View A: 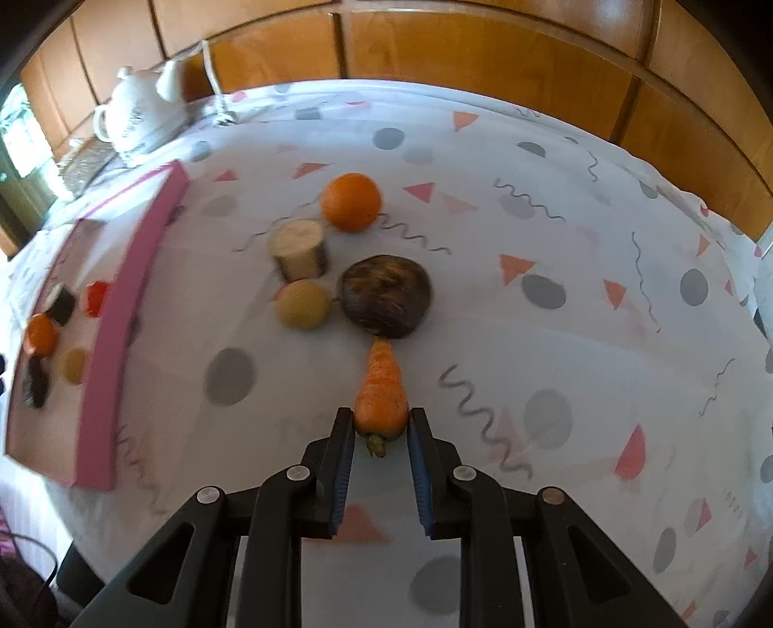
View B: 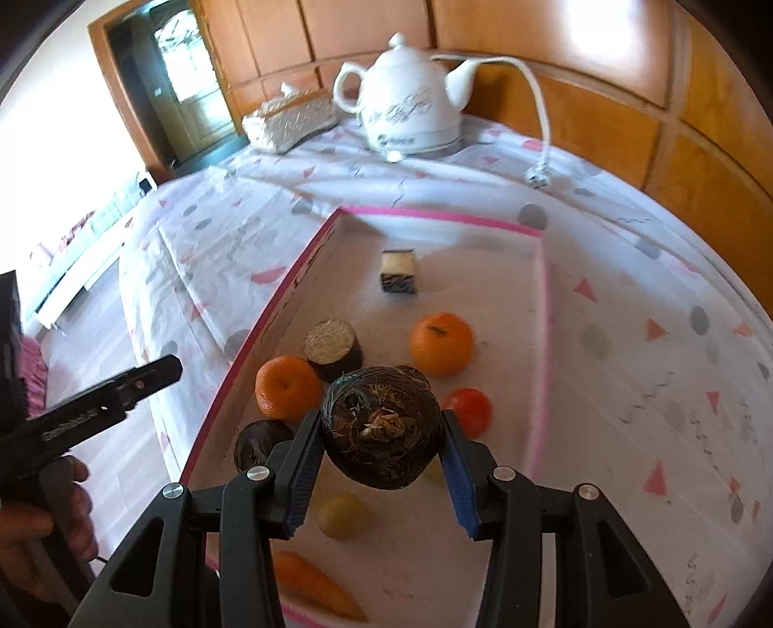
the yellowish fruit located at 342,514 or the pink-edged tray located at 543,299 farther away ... pink-edged tray
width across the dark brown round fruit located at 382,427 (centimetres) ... 4
